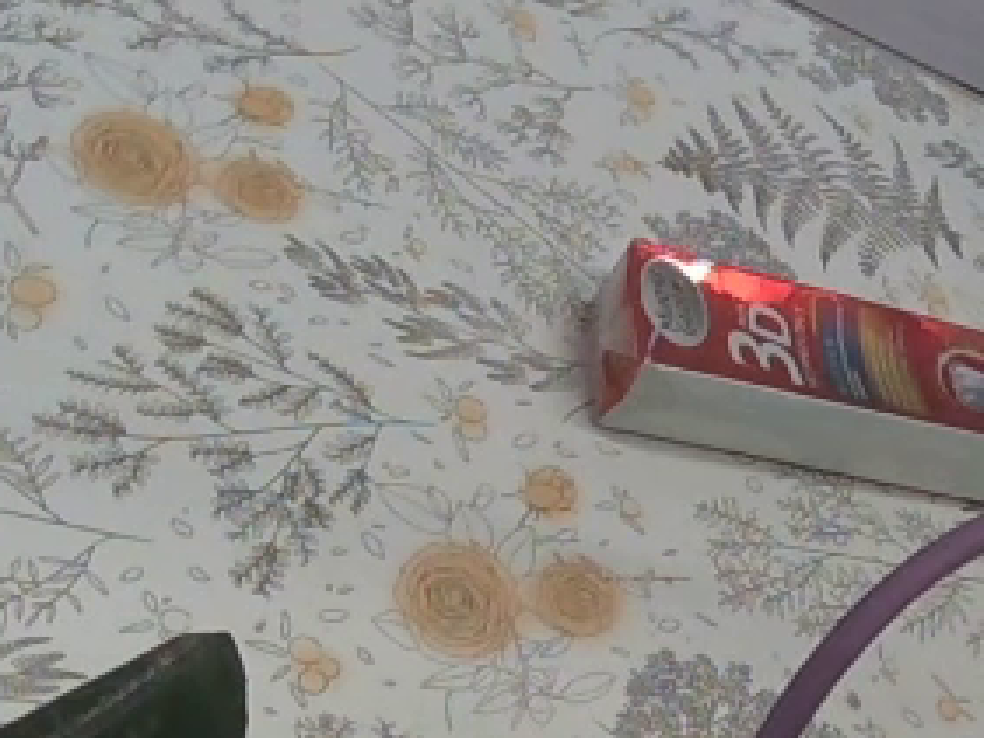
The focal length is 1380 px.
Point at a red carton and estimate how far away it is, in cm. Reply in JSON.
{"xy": [719, 355], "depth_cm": 47.7}
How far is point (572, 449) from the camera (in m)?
0.47
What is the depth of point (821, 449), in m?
0.51
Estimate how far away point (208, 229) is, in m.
0.45
